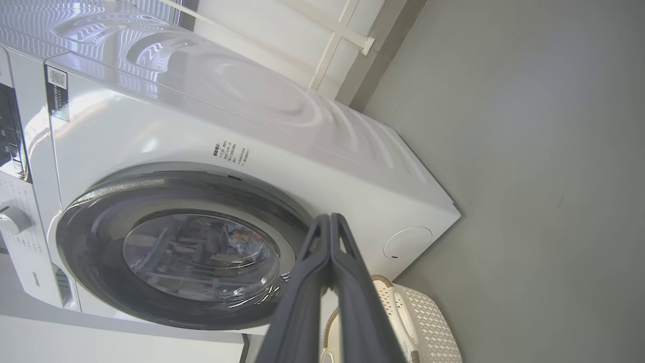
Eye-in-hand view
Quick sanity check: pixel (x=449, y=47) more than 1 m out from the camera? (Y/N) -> N
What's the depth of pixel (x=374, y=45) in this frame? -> approx. 0.921 m
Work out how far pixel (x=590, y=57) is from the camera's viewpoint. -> approx. 0.353 m
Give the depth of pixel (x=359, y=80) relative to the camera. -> approx. 0.951 m
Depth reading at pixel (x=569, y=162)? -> approx. 0.347 m
